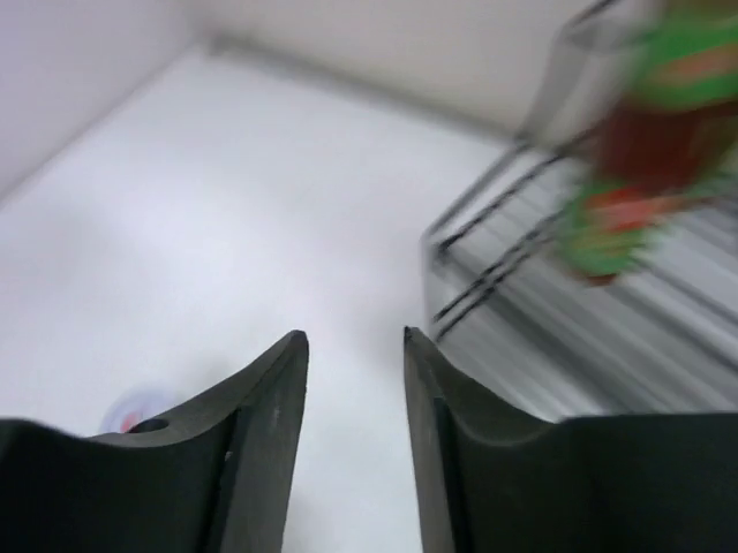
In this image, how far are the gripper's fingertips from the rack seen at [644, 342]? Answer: Something like 13.5 in.
